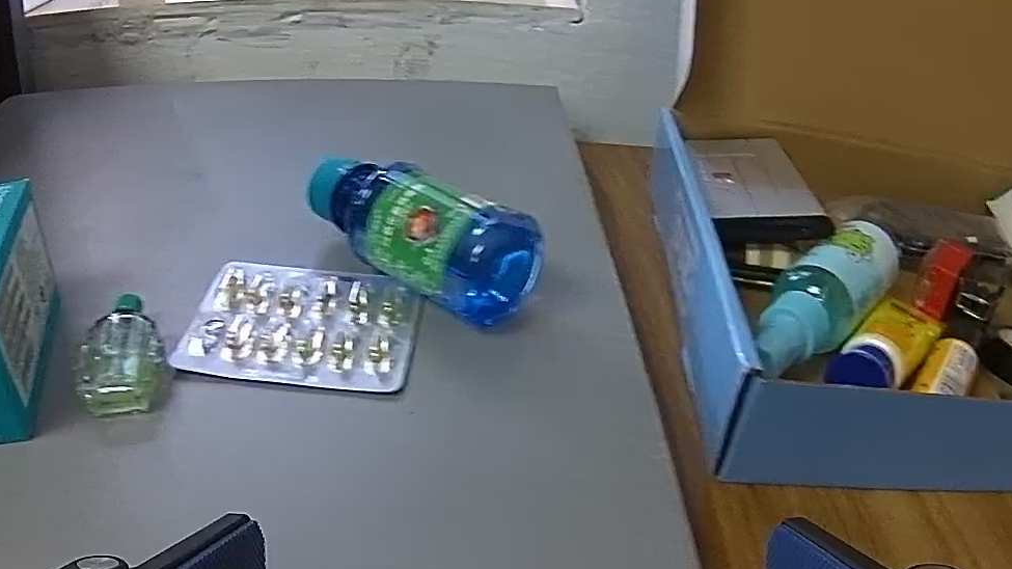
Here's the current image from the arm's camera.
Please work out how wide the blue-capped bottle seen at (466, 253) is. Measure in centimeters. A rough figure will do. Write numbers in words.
Four centimetres

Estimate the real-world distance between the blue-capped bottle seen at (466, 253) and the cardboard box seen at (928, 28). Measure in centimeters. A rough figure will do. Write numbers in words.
Thirty-six centimetres

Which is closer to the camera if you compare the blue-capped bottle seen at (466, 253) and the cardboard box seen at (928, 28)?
The blue-capped bottle

